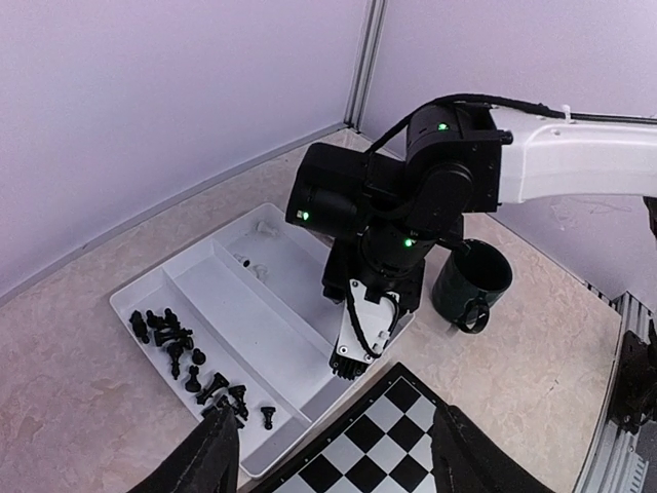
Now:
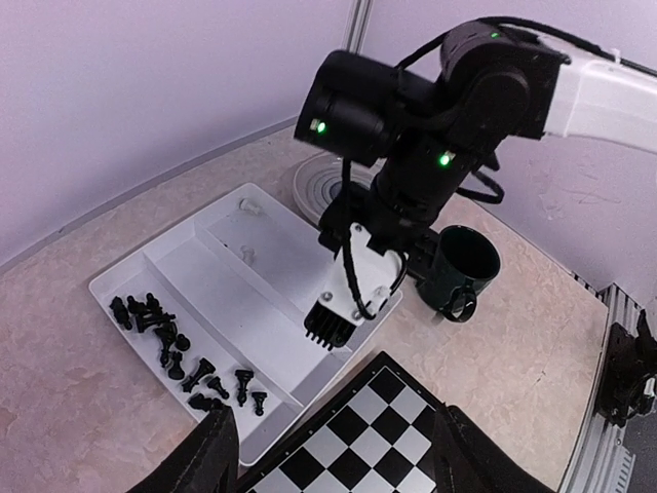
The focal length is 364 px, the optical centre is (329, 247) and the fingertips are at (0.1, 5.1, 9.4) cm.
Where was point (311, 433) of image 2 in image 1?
[329, 441]
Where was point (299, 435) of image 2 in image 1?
[317, 443]
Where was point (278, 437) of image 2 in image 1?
[286, 450]
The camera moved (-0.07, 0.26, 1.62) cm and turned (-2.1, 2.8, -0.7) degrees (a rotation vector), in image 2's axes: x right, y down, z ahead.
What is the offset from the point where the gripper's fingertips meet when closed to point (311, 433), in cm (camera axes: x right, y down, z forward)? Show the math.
Match in image 1: (329, 441)
Lens distortion: too large to triangulate
Estimated depth ~ 31.6 cm
Right of the camera ~ -1.7 cm
Down from the camera ~ 17.8 cm
Offset = (right, down, depth) - fingertips = (-1.7, 17.8, 31.6) - (0.1, 5.1, 9.4) = (-1.8, 12.7, 22.2) cm
Between the fingers? no
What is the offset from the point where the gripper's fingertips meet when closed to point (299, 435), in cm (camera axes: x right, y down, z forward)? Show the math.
Match in image 1: (317, 443)
Lens distortion: too large to triangulate
Estimated depth ~ 31.3 cm
Right of the camera ~ -2.9 cm
Down from the camera ~ 17.9 cm
Offset = (right, down, depth) - fingertips = (-2.9, 17.9, 31.3) - (0.1, 5.1, 9.4) = (-3.0, 12.8, 21.9) cm
Between the fingers? no
